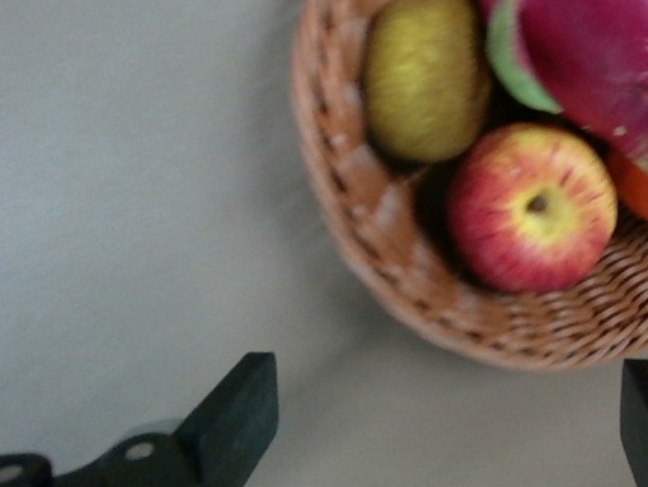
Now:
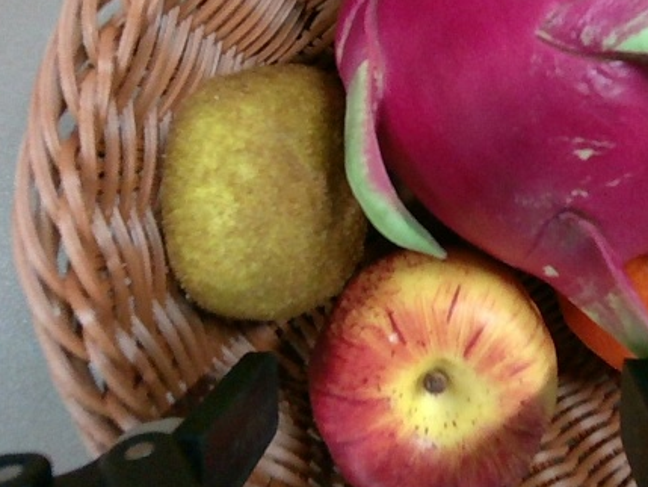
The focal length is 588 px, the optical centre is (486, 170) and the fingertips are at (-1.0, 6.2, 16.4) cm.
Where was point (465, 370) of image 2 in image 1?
[559, 196]
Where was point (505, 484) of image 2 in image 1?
[580, 273]
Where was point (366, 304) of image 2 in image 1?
[495, 151]
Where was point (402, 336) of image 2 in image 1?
[521, 170]
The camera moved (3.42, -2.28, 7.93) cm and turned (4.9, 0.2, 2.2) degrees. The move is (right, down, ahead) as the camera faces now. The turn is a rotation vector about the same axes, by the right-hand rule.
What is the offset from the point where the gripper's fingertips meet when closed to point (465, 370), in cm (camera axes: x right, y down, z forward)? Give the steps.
Match in image 1: (559, 196)
Lens distortion: small
Corrected for the turn = (559, 196) rotated by (-4.9, -0.2, -2.2) degrees = (559, 244)
Disparity in y = 244 - 370 = -126 px
Pixels from centre = 244 - 170 = 74 px
Depth = (focal length × move down - pixels from centre × move ahead) / disparity = (588 × (-2.28) - 74 × 7.93) / (-126) = (-1340.64 - 586.82) / (-126) = -1927.46 / (-126) = 15.3 cm
Right of the camera = (x - centre x) × depth / focal length = (465 - 486) × 15.3 / 588 = -0.5 cm
Down from the camera = (y - centre y) × depth / focal length = (370 - 170) × 15.3 / 588 = 5.2 cm
From the fingertips = (right, down, depth) - fingertips = (-0.5, 5.2, 15.3) - (-1.0, 6.2, 16.4) = (0.5, -1.0, -1.1) cm
Would the fingertips close on that exact spot? maybe
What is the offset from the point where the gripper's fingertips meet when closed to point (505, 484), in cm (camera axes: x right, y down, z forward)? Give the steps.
Match in image 1: (580, 273)
Lens distortion: small
Corrected for the turn = (580, 273) rotated by (-4.9, -0.2, -2.2) degrees = (585, 322)
Disparity in y = 322 - 484 = -162 px
Pixels from centre = 322 - 170 = 152 px
Depth = (focal length × move down - pixels from centre × move ahead) / disparity = (588 × (-2.28) - 152 × 7.93) / (-162) = (-1340.64 - 1205.36) / (-162) = -2546 / (-162) = 15.7 cm
Right of the camera = (x - centre x) × depth / focal length = (505 - 486) × 15.7 / 588 = 0.5 cm
Down from the camera = (y - centre y) × depth / focal length = (484 - 170) × 15.7 / 588 = 8.4 cm
From the fingertips = (right, down, depth) - fingertips = (0.5, 8.4, 15.7) - (-1.0, 6.2, 16.4) = (1.5, 2.2, -0.7) cm
Would the fingertips close on that exact spot? no
